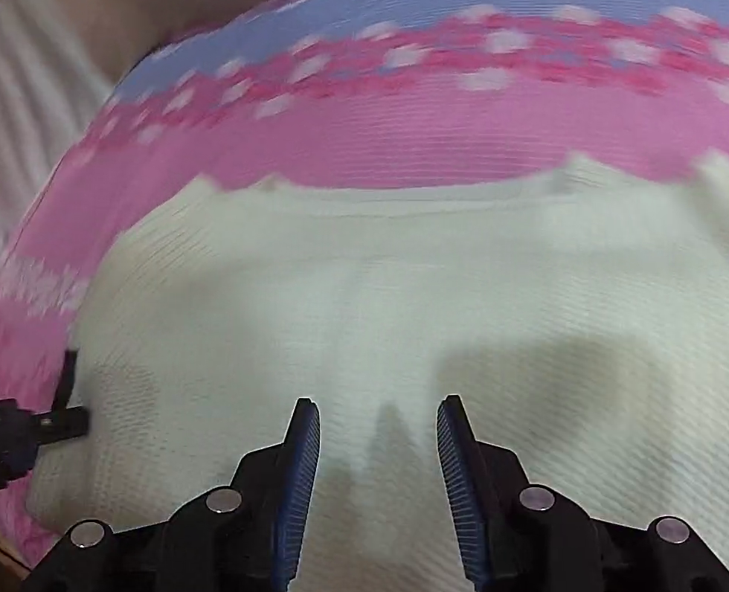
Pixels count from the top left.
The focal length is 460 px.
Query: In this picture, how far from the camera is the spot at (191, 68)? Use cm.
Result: About 53.8 cm.
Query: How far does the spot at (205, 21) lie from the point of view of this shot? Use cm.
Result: About 67.8 cm.
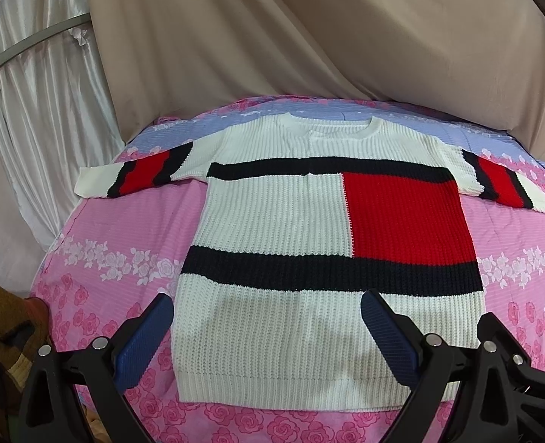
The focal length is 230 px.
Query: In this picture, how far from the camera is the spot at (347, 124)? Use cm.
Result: About 48.8 cm.
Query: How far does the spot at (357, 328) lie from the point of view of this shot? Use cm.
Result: About 22.6 cm.
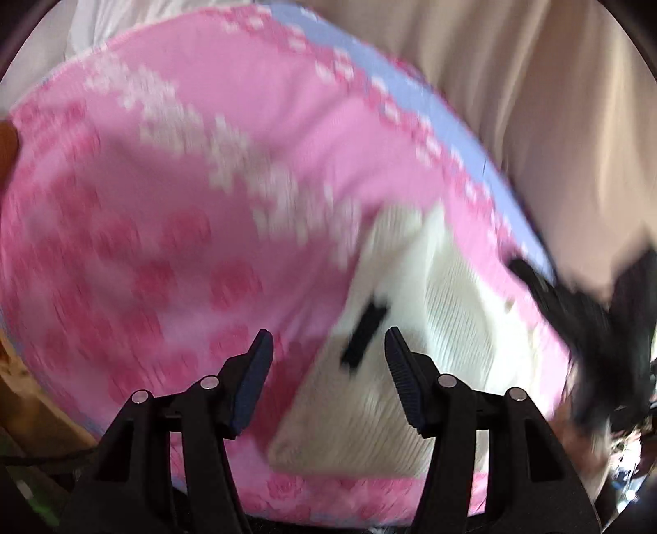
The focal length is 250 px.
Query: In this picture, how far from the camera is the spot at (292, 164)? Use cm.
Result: About 23.1 cm.
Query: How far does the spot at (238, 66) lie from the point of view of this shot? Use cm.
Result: About 23.7 cm.
